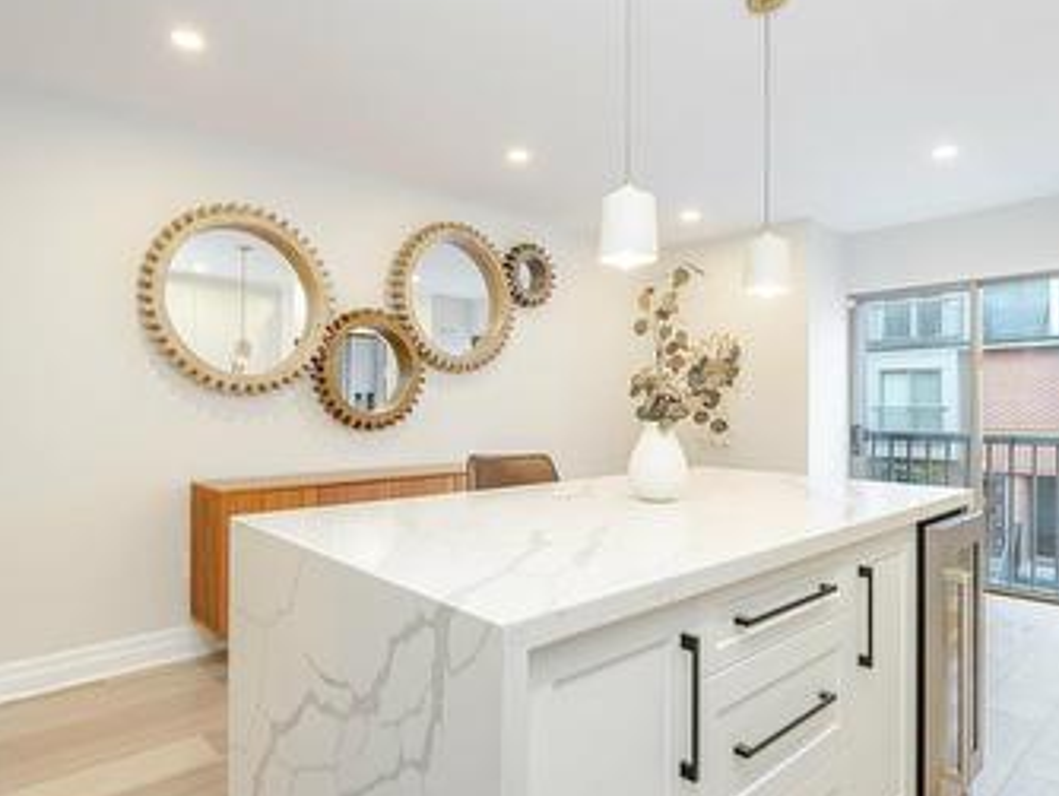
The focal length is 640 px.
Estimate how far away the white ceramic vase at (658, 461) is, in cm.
186.8
